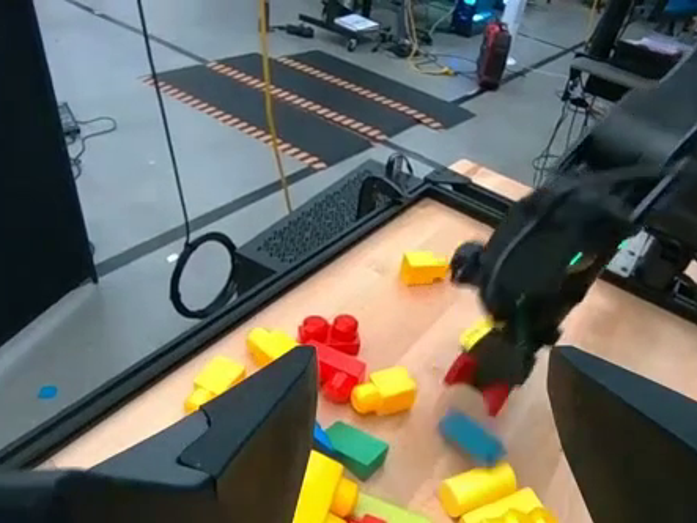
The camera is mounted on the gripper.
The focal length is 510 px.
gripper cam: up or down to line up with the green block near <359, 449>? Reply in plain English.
Should be down.
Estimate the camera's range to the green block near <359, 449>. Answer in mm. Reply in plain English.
Maybe 441 mm.
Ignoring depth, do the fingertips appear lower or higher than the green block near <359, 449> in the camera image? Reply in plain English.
In the camera image, the fingertips appear higher than the green block near <359, 449>.
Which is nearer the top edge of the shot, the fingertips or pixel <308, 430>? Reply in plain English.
The fingertips are closer to the top edge than pixel <308, 430>.
